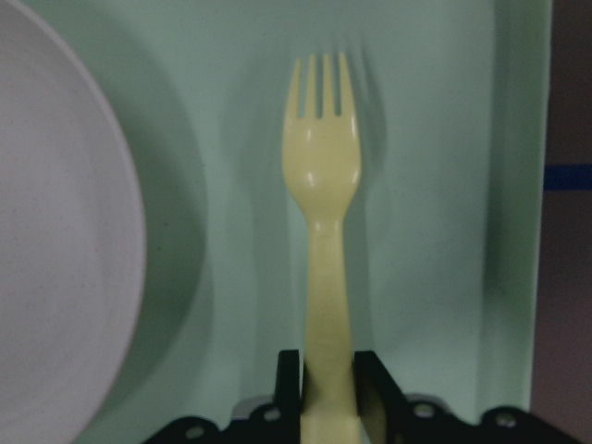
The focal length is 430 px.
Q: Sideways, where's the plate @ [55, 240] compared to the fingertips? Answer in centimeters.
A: left: 10.8 cm
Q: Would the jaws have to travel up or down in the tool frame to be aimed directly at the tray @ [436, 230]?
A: up
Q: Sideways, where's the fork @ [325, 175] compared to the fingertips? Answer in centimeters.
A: left: 0.2 cm
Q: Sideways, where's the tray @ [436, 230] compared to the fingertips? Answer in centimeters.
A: right: 4.1 cm
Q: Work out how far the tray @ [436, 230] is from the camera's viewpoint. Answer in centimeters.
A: 16.5 cm
